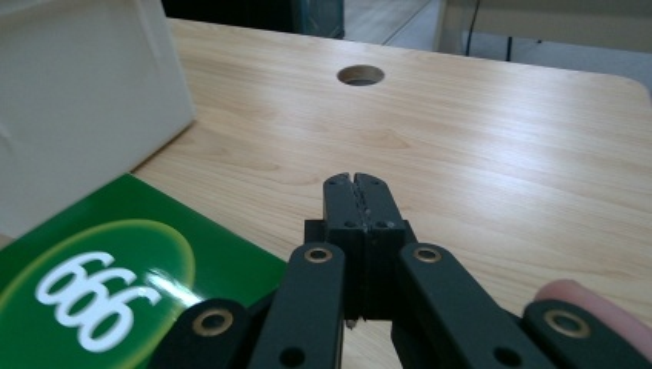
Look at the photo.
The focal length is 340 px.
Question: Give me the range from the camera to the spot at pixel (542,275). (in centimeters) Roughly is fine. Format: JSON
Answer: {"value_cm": 17}

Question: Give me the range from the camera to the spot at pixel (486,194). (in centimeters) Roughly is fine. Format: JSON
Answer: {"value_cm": 21}

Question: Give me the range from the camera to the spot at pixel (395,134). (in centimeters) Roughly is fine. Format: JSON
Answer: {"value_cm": 27}

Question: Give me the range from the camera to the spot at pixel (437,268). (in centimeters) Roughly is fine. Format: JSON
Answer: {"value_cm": 7}

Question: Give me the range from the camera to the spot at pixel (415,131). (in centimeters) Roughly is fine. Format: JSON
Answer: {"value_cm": 27}

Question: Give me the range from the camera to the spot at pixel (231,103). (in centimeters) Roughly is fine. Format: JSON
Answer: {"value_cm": 32}

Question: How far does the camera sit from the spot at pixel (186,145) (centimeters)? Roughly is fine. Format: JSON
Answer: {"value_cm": 27}

